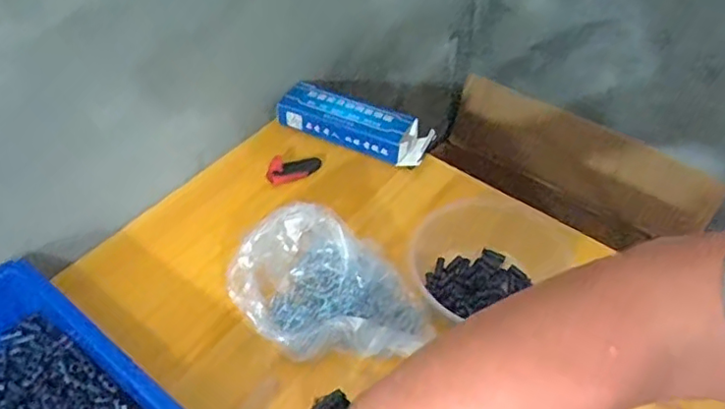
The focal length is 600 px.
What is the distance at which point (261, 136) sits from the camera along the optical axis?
26.89 inches

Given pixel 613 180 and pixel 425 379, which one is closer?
pixel 425 379

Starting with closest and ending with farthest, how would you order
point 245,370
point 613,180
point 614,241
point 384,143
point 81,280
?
1. point 245,370
2. point 81,280
3. point 384,143
4. point 613,180
5. point 614,241

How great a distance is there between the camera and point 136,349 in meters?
0.524

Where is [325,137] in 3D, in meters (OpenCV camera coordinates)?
(-0.042, -0.077, 0.686)

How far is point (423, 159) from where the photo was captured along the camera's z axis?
67.6 centimetres

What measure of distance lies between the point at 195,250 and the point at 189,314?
0.069 metres

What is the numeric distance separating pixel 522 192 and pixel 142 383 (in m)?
0.825

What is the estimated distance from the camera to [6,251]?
1.642 ft

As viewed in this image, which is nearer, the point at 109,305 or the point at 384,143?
the point at 109,305

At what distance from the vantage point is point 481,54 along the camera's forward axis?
1009 millimetres

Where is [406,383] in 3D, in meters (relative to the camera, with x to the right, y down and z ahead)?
(0.022, 0.089, 0.299)

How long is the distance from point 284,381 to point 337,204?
0.674 feet

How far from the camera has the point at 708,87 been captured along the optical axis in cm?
78.9

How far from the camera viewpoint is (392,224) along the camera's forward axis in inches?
24.40

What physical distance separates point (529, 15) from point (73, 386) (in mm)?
740

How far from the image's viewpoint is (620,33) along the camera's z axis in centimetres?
80.9

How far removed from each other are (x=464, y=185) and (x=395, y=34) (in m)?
0.482

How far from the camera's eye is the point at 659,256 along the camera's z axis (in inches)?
11.65

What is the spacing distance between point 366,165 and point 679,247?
402 millimetres

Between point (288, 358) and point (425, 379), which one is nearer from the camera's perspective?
point (425, 379)

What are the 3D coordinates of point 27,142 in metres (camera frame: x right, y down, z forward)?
(-0.273, -0.051, 0.492)

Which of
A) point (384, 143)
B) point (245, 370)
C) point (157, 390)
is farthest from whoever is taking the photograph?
point (384, 143)
